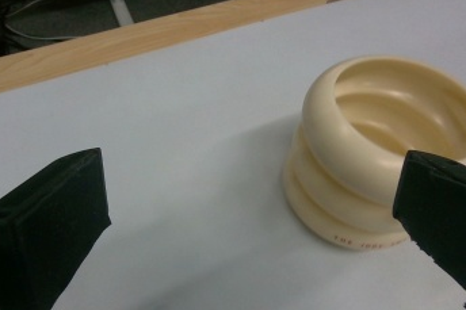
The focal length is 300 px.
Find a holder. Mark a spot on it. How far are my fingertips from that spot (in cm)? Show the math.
Where the fingertips would meet: pixel (247, 169), depth ≈ 11.4 cm
Holder: pixel (388, 152), depth ≈ 13.9 cm
Forward = object depth − fingertip depth = 13.9 − 11.4 = 2.5 cm
Right of the fingertips ≈ 6.9 cm
Down from the fingertips ≈ -0.6 cm
Straight-line distance = √(forward² + right² + down²) = √(2.5² + 6.9² + (-0.6)²) = 7.4 cm
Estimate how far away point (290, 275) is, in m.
0.199
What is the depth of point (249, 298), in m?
0.191
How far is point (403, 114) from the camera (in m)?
0.204
